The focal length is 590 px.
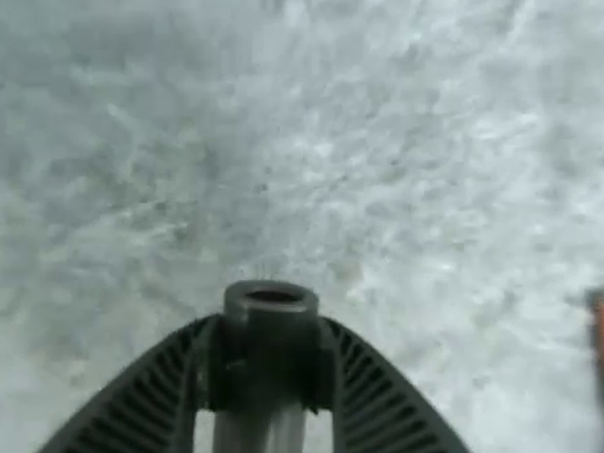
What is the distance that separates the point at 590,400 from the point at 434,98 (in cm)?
10.9

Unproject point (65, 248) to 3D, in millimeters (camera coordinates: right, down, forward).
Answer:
(-83, 8, 210)

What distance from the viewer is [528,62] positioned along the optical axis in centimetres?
17.9

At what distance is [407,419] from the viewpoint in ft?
0.317

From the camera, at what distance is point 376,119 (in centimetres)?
18.8

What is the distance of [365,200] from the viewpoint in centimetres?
19.3

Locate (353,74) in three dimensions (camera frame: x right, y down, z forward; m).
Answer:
(0.016, -0.047, 0.186)

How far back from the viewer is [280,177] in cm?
19.5

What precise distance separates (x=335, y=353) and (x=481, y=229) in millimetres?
93

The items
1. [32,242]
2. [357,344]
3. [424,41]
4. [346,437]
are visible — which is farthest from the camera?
[32,242]

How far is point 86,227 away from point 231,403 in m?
0.113

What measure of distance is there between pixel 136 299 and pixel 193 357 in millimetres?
105

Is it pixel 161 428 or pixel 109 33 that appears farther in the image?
pixel 109 33

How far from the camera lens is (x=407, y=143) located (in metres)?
0.188

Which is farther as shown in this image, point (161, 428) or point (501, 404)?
point (501, 404)

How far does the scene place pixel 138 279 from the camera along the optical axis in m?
0.208

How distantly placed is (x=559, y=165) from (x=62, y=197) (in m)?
0.163

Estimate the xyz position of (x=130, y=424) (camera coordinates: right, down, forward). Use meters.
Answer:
(-0.027, 0.031, 0.093)

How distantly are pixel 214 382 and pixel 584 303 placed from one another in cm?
12.8

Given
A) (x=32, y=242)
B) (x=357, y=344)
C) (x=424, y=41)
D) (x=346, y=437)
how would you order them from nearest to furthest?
1. (x=346, y=437)
2. (x=357, y=344)
3. (x=424, y=41)
4. (x=32, y=242)

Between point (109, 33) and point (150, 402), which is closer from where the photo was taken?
point (150, 402)

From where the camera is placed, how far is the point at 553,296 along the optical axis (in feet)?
0.622

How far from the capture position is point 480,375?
19.7 centimetres
